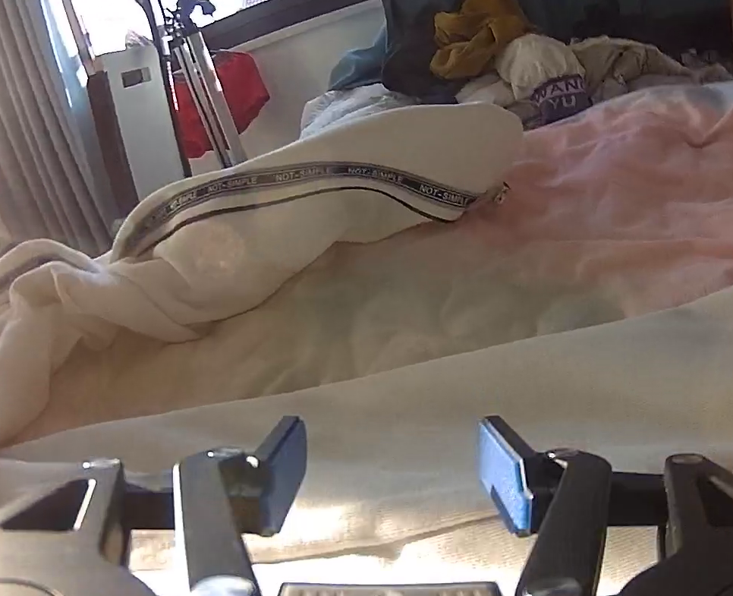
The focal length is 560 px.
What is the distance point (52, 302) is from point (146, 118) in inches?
29.04

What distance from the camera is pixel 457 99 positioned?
1.068m

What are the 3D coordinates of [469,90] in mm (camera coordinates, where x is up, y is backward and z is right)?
(418, -1072, 204)

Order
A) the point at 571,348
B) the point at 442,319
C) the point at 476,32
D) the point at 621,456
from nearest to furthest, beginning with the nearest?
the point at 621,456, the point at 571,348, the point at 442,319, the point at 476,32

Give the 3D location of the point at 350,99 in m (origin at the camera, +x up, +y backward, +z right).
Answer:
(0.468, -1.275, -0.039)

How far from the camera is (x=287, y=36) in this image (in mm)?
1506

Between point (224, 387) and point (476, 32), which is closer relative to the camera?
point (224, 387)

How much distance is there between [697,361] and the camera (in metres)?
0.236

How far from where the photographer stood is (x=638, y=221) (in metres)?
0.361

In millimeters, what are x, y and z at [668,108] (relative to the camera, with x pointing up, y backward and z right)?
(181, -462, 286)

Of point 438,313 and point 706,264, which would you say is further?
point 438,313

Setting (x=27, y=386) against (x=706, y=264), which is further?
(x=27, y=386)

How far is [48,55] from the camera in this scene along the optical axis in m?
1.430

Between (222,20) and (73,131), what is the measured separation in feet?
1.871

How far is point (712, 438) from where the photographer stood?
7.71 inches

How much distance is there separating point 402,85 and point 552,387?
1.072m

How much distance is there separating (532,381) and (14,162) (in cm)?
190.3

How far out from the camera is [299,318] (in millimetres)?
407

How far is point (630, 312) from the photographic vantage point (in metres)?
0.293

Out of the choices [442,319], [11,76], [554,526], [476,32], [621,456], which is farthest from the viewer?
[11,76]

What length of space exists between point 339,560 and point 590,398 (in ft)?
0.440

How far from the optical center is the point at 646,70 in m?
0.965
